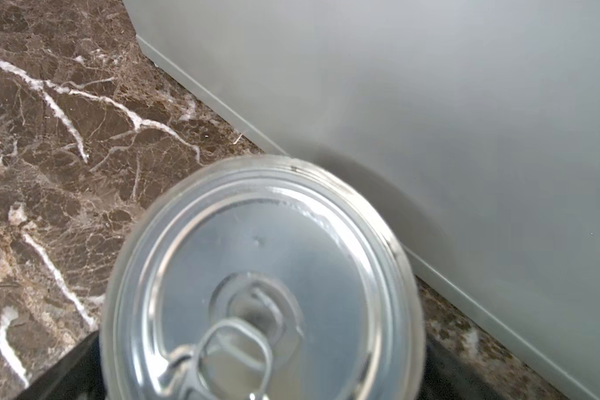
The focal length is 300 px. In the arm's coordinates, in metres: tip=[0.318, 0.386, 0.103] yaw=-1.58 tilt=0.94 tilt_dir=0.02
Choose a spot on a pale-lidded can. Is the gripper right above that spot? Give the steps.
Pale-lidded can: pixel (262, 335)
Where the gripper would land: (254, 342)
Offset right in the image: about 0.003 m
Offset up in the image: about 0.002 m
Image right, in the arm's axes = (cos(yaw), sin(yaw)) = (cos(-1.58), sin(-1.58)) = (-0.009, -1.000)
Image up, in the arm's axes = (-sin(yaw), cos(yaw)) = (1.000, -0.009)
Move = offset right * image right + offset up * image up = 0.003 * (-0.009, -1.000) + 0.002 * (1.000, -0.009) = (0.002, -0.003) m
Goal = tip + move = (0.318, 0.386) + (0.002, -0.003) = (0.320, 0.383) m
Distance to move = sqrt(0.002^2 + (-0.003)^2) = 0.004 m
Lined up (within 0.02 m)? 0.004 < 0.02, so yes
